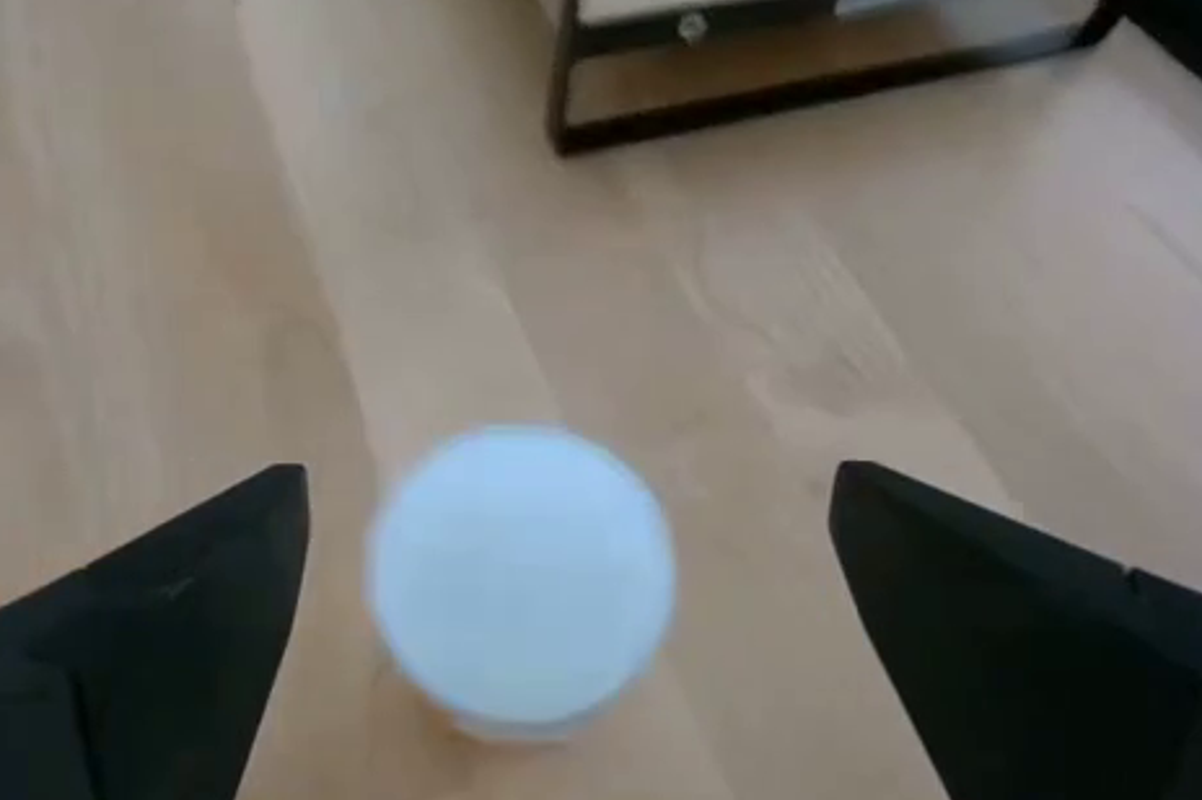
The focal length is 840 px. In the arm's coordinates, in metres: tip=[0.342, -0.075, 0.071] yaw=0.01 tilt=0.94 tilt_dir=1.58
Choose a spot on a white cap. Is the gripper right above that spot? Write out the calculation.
White cap: at (519, 576)
Where the gripper would land: (559, 540)
Offset right in the image ≈ -0.006 m
Offset up in the image ≈ -0.005 m
Image right, in the arm's axes = (cos(yaw), sin(yaw)) = (cos(0.01), sin(0.01)) = (1.000, 0.010)
Image up, in the arm's axes = (-sin(yaw), cos(yaw)) = (-0.010, 1.000)
Move = offset right × image right + offset up × image up = -0.006 × (1.000, 0.010) + (-0.005) × (-0.010, 1.000) = (-0.006, -0.005) m
New position = tip + move = (0.342, -0.075) + (-0.006, -0.005) = (0.336, -0.080) m
Distance to move = √((-0.006)² + (-0.005)²) = 0.008 m
Lined up (within 0.02 m)? 0.008 < 0.02, so yes
